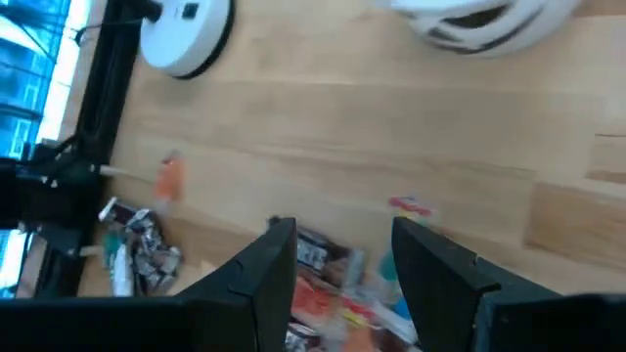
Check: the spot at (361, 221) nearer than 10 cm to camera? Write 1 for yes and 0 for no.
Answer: 0
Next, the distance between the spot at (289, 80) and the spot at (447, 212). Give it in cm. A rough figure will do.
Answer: I get 17 cm.
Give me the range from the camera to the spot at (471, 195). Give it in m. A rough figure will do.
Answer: The camera is 0.20 m from the spot at (471, 195).
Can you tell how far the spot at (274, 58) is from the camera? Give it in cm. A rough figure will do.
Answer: The camera is 30 cm from the spot at (274, 58).
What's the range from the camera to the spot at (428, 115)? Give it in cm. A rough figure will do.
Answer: It's about 22 cm away.
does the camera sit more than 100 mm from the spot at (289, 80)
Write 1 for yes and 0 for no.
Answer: 1
